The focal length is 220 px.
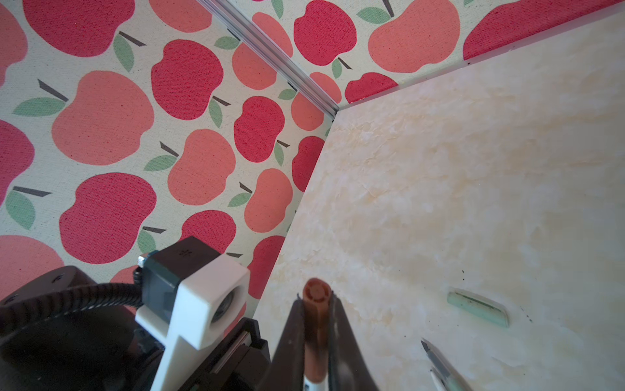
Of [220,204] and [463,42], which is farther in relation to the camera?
[220,204]

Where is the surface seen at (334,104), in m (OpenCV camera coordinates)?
(0.063, -0.263, 0.753)

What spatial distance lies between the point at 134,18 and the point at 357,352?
2.272 ft

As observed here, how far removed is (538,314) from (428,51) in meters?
0.45

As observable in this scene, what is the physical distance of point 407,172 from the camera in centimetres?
40.7

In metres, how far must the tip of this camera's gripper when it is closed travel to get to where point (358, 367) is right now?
0.04

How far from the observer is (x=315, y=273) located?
1.575 ft

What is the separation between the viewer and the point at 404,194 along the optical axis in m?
0.39

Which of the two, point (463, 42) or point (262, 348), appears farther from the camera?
point (463, 42)

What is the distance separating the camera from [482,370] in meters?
0.23

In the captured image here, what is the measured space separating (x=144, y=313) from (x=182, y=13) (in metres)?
0.65

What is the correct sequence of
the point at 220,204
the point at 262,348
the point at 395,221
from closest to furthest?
the point at 262,348 → the point at 395,221 → the point at 220,204

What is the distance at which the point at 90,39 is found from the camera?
43.5 centimetres

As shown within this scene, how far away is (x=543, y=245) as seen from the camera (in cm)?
23.3

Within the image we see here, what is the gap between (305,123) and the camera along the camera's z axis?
73.4 centimetres

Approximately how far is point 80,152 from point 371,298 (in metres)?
0.62

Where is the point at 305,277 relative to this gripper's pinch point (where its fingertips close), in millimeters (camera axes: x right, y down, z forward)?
(-23, 147, 406)

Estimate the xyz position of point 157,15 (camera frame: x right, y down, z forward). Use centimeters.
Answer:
(-36.2, -36.2, 49.6)

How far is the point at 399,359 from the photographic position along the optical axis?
29.0 centimetres

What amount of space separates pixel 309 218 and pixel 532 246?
1.416ft

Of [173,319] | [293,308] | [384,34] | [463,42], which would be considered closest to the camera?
[293,308]

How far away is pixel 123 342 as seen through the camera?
154 millimetres

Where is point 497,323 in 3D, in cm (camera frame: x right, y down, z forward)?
(19.4, 13.8, 23.3)

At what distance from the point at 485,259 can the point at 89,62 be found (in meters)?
0.75

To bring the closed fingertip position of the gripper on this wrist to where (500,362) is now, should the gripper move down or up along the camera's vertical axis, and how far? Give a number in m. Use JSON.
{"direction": "down", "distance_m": 0.117}

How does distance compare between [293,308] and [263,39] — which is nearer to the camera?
[293,308]

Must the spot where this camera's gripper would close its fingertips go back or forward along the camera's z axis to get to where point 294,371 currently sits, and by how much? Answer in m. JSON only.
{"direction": "back", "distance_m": 0.035}
